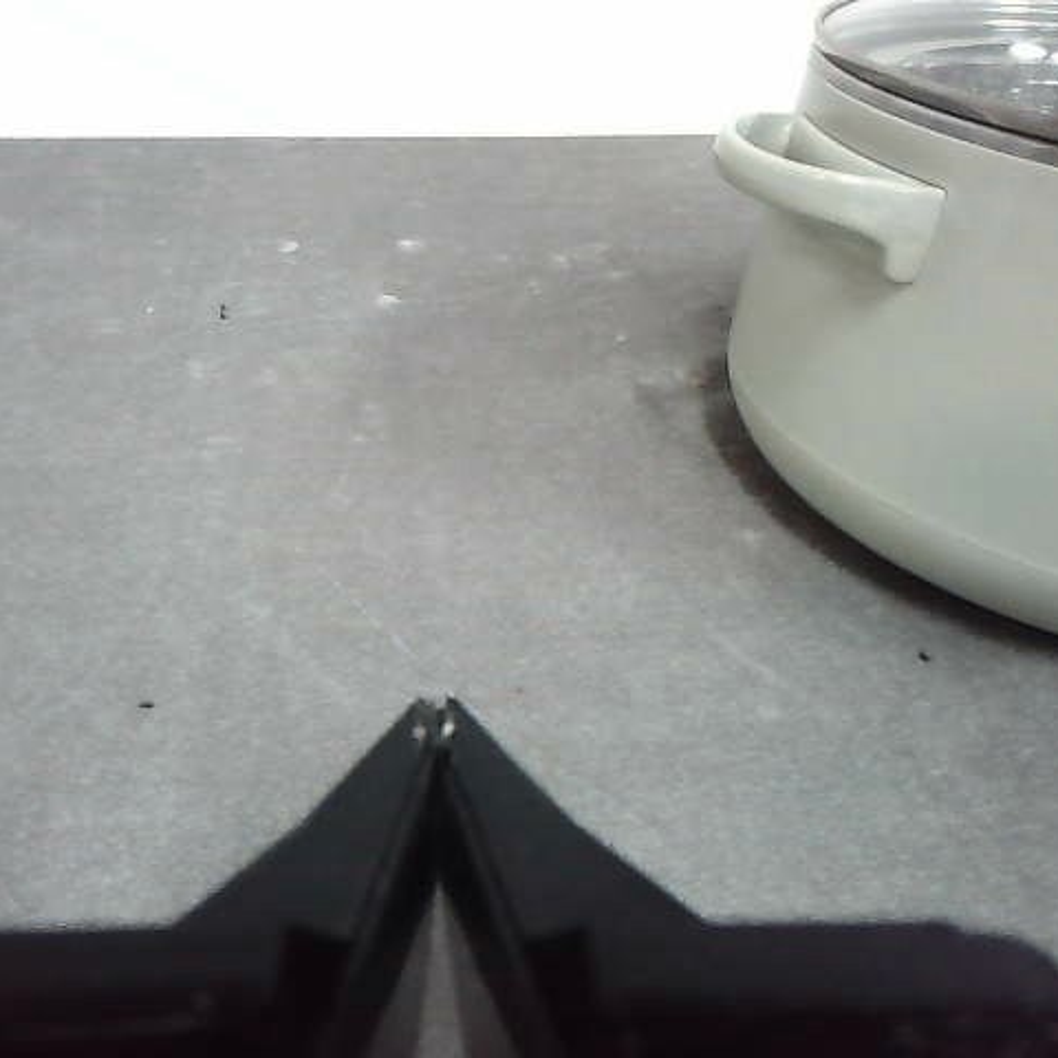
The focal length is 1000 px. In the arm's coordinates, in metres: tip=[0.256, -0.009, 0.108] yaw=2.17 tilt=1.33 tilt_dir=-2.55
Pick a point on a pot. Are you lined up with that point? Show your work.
Pot: at (948, 355)
Where the gripper would land, going straight down: below the picture
Gap right in the picture ≈ 0.135 m
Gap up in the picture ≈ 0.149 m
Picture right, in the arm's axes = (cos(yaw), sin(yaw)) = (cos(2.17), sin(2.17)) = (-0.564, 0.826)
Picture up, in the arm's axes = (-sin(yaw), cos(yaw)) = (-0.826, -0.564)
Move = gap right × picture right + gap up × picture up = 0.135 × (-0.564, 0.826) + 0.149 × (-0.826, -0.564) = (-0.199, 0.027) m
Target = tip + move = (0.256, -0.009) + (-0.199, 0.027) = (0.057, 0.018) m
Length of the move = √((-0.199)² + 0.027²) = 0.201 m
Lined up (within 0.02 m)? 0.201 ≥ 0.02, so no
